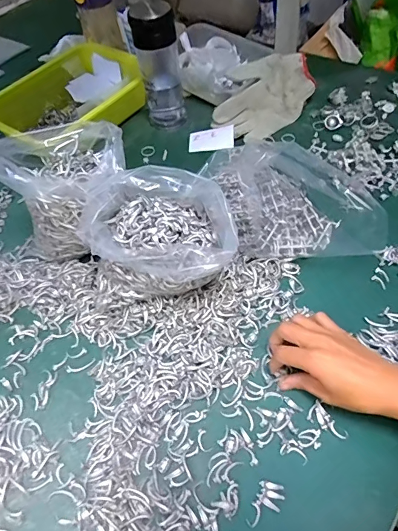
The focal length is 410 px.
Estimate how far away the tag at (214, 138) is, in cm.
68.0
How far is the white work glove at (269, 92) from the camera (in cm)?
68.9
